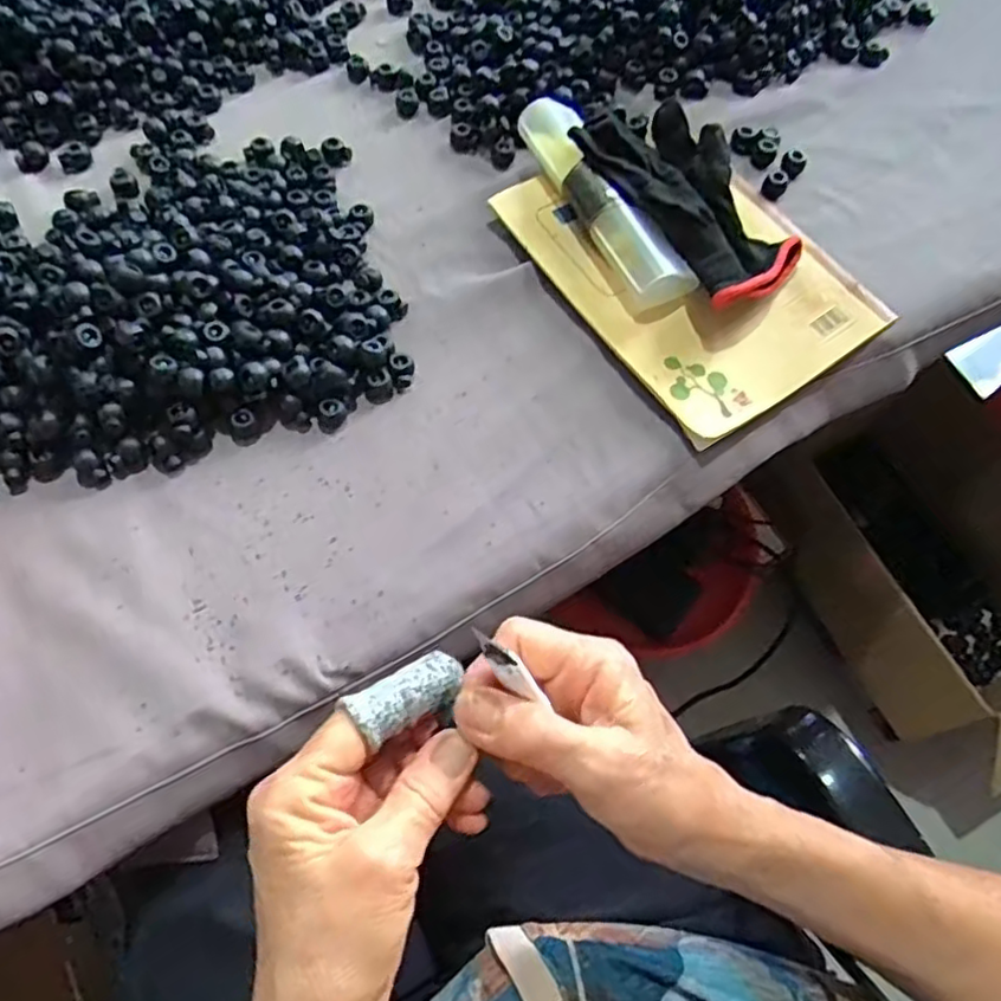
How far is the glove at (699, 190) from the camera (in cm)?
44.1
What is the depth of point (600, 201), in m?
0.434
